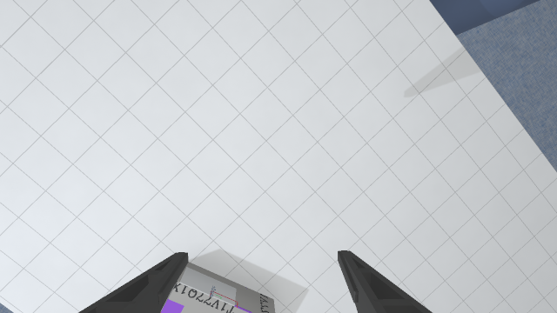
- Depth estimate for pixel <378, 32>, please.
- Estimated at 30.3 centimeters.
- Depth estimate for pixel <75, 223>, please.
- Estimated at 30.0 centimeters.
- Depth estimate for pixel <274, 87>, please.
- Estimated at 30.1 centimeters.
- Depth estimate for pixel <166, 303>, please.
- Estimated at 27.9 centimeters.
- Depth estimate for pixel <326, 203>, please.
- Estimated at 32.4 centimeters.
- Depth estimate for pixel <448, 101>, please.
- Estimated at 32.1 centimeters.
